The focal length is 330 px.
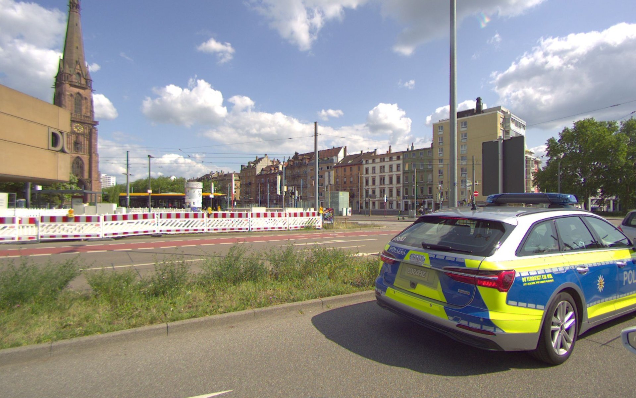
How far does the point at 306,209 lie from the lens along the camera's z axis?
18.7 metres

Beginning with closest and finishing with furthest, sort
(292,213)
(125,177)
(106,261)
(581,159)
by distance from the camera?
1. (106,261)
2. (292,213)
3. (125,177)
4. (581,159)

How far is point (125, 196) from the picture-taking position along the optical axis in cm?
3476

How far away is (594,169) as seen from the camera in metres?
70.2

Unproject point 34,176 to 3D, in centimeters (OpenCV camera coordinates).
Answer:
(-1754, -147, 2002)

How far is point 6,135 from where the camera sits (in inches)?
709

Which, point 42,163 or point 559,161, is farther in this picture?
point 559,161

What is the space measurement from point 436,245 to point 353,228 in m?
15.9

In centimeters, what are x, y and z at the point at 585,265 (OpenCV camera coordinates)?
(284, 66, 349)

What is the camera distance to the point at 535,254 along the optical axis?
10.1 feet

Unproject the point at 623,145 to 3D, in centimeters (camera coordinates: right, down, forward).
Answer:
(5940, -1047, 6398)

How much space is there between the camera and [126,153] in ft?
115

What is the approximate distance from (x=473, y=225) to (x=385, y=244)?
0.96 m

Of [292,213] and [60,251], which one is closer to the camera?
[60,251]

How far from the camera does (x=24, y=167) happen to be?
62.8 ft

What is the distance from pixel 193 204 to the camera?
21.0 m

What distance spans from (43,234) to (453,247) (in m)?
16.0

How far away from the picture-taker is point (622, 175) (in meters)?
66.8

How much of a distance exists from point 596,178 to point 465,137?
32.4 metres

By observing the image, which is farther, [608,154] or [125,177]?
[608,154]

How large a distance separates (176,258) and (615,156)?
82112mm

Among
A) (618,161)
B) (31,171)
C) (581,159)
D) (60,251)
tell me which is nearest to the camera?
(60,251)

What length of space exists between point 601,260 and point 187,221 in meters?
20.8
